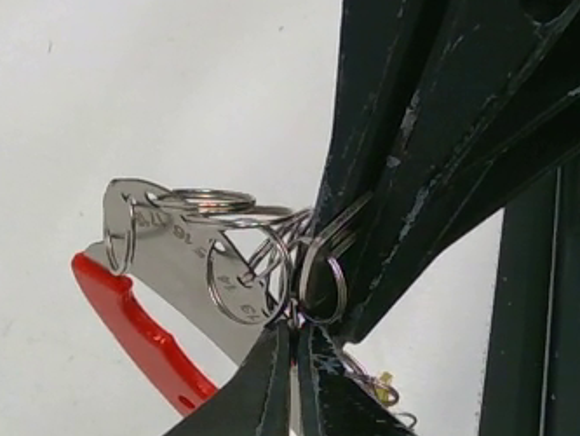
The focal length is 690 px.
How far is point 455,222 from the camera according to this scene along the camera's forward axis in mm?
151

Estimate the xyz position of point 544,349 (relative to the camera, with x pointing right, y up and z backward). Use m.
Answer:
(0.145, -0.075, -0.383)

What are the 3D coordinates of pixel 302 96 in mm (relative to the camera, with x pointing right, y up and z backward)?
(9, 84, -488)

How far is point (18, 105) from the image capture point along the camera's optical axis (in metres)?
0.485

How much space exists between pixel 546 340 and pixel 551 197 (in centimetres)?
10.3

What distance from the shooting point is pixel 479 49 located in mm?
110

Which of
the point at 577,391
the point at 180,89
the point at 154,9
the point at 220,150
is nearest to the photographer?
the point at 577,391

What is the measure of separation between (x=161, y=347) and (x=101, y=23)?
1.301 ft

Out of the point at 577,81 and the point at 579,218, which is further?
the point at 579,218

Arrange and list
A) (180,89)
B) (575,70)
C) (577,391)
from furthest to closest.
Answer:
(180,89), (577,391), (575,70)

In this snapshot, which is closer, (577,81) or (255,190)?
(577,81)

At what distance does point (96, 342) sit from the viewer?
381mm

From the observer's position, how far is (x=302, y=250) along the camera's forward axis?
0.463 feet

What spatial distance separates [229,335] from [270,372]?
54 mm

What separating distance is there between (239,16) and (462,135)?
1.469ft

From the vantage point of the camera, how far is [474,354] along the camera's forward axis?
0.380m

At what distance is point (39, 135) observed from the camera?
469 mm

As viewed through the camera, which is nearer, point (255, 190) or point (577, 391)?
point (577, 391)

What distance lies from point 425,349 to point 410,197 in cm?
27.2

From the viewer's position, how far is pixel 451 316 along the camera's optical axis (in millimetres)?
393

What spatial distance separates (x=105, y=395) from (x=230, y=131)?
0.196 m

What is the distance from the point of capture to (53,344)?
381mm

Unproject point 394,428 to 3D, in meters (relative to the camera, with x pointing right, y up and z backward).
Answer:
(0.014, -0.028, -0.088)
